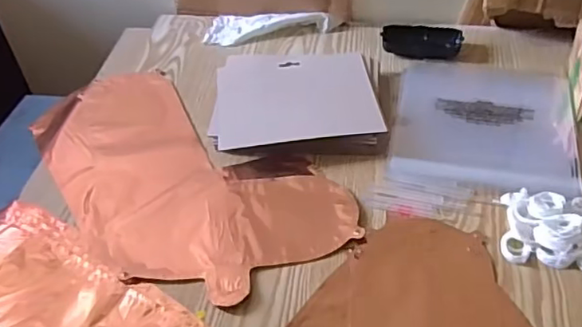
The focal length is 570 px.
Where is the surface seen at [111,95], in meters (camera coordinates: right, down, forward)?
(-0.250, -0.095, 0.791)

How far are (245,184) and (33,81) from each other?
0.735 m

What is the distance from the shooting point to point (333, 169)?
656 mm

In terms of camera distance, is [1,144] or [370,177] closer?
[370,177]

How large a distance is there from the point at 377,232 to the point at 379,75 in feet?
0.930

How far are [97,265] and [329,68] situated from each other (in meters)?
0.380

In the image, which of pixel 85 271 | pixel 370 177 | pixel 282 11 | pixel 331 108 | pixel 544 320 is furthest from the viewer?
pixel 282 11

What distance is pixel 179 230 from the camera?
1.961 feet

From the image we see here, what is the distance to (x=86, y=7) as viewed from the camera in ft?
3.983

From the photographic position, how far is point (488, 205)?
0.596m

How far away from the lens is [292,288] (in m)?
0.538

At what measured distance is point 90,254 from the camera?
0.580 meters

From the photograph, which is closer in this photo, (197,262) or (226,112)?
(197,262)

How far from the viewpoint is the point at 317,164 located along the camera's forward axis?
663 millimetres

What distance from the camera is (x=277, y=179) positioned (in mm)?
646

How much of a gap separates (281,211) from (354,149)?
0.420 ft

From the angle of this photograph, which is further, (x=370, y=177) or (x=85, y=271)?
(x=370, y=177)

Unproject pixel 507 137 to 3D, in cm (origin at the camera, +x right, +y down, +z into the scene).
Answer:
(25.5, -3.1, 66.9)

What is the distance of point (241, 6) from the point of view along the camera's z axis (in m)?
0.912

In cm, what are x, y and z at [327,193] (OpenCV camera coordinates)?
(4.0, 3.3, 62.1)

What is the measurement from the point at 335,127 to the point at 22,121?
43.3cm

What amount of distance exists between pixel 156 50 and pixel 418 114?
0.411 m

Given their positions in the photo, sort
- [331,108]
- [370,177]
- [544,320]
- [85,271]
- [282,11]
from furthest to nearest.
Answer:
1. [282,11]
2. [331,108]
3. [370,177]
4. [85,271]
5. [544,320]
